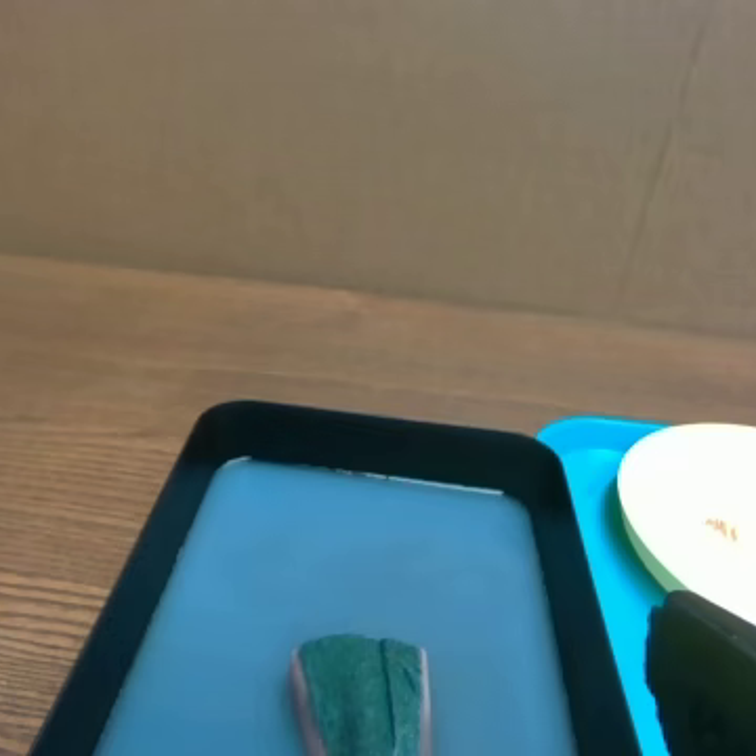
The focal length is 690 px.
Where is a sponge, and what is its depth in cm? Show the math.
Position in the image: (362, 694)
Edge pixels: (292, 695), (429, 695)
Apparent size = 429 − 292 = 137 px
Physical size ≈ 4.8 cm
Distance = focal length × physical size ÷ apparent size = 690 × 4.8 ÷ 137 = 24.2 cm
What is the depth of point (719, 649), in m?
0.08
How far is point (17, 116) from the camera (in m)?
0.58
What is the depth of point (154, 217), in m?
0.61
